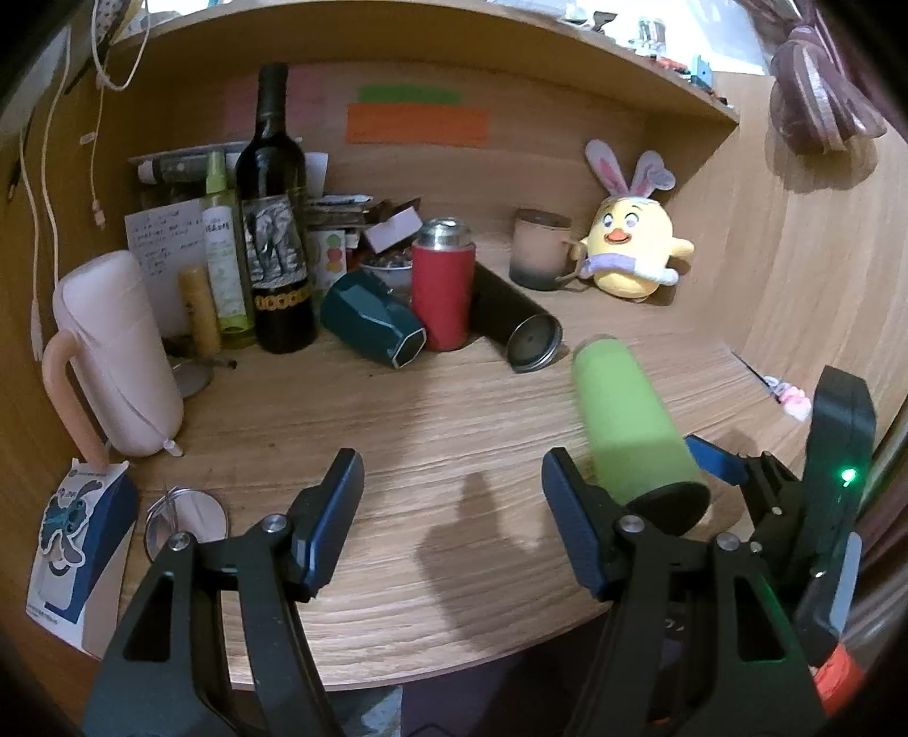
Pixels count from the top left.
Determine the vector, in meters, from the camera's origin to the brown mug, with components along x right, y down, z forward. -> (0.128, -0.180, 0.484)
Report x, y, z in meters for the red tumbler, relative to the camera, with axes x right, y down, z forward. -> (-0.010, -0.109, 0.300)
